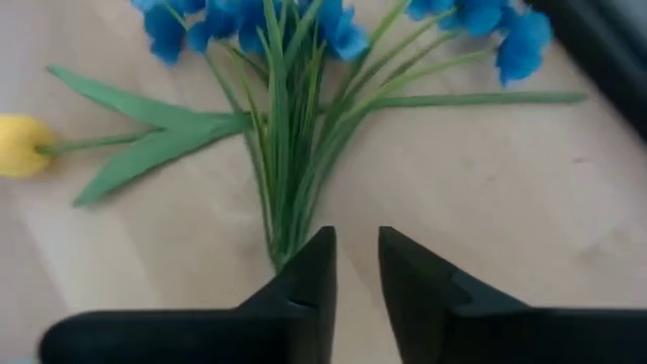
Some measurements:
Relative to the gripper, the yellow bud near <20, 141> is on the left.
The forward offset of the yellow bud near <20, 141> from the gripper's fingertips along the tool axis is 6 centimetres.
